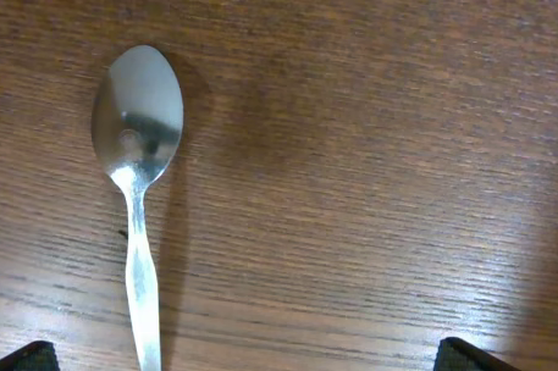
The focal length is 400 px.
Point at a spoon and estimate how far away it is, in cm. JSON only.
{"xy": [138, 108], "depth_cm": 11.9}
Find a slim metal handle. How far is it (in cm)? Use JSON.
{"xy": [141, 269], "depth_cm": 13.9}
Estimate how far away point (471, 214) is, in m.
0.130
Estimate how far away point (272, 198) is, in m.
0.133
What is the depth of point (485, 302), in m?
0.141
